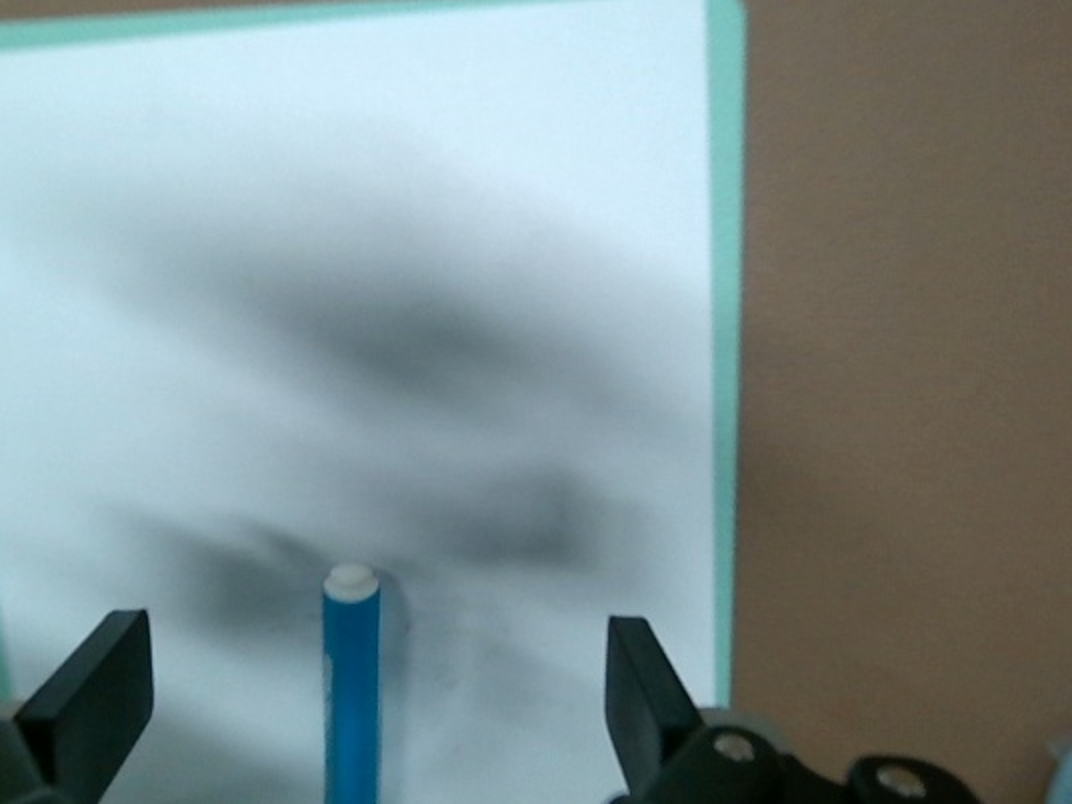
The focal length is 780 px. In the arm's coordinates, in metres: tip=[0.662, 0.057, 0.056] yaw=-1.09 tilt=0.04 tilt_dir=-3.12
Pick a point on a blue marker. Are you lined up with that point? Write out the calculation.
Blue marker: at (353, 699)
Spot straight below the gripper: (400, 532)
Offset right in the picture: about -0.015 m
Offset up in the picture: about -0.045 m
Picture right, in the arm's axes = (cos(yaw), sin(yaw)) = (cos(-1.09), sin(-1.09)) = (0.462, -0.887)
Picture up, in the arm's axes = (-sin(yaw), cos(yaw)) = (0.887, 0.462)
Move = offset right * picture right + offset up * picture up = -0.015 * (0.462, -0.887) + (-0.045) * (0.887, 0.462) = (-0.047, -0.007) m
New position = tip + move = (0.662, 0.057) + (-0.047, -0.007) = (0.615, 0.050) m
Length of the move = sqrt((-0.047)^2 + (-0.007)^2) = 0.048 m
Lined up (within 0.02 m)? 0.048 >= 0.02, so no
